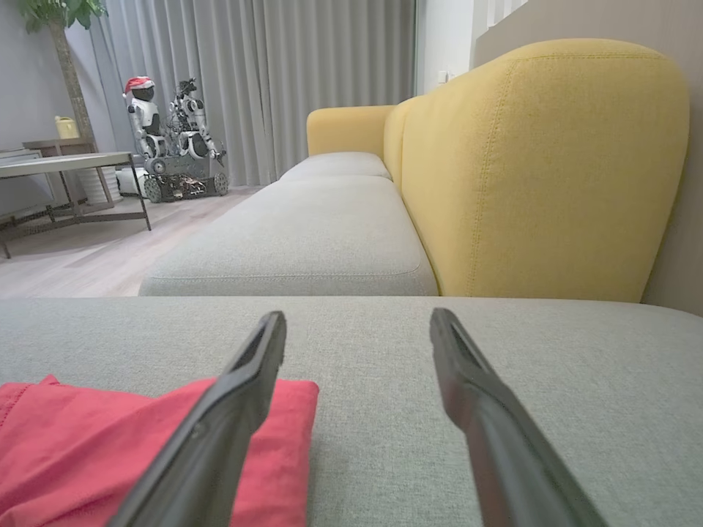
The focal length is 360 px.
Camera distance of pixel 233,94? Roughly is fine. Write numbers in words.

Eleven feet.

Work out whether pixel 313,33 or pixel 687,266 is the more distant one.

Pixel 313,33.

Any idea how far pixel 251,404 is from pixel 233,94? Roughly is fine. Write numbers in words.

Thirteen feet.

